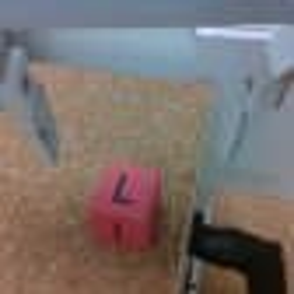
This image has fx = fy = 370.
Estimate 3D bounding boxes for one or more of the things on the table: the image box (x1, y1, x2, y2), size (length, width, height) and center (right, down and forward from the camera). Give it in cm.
red letter cube: [88, 161, 161, 248], [3.8, 3.5, 3.7], [-1.0, 3.6, 22.2] cm

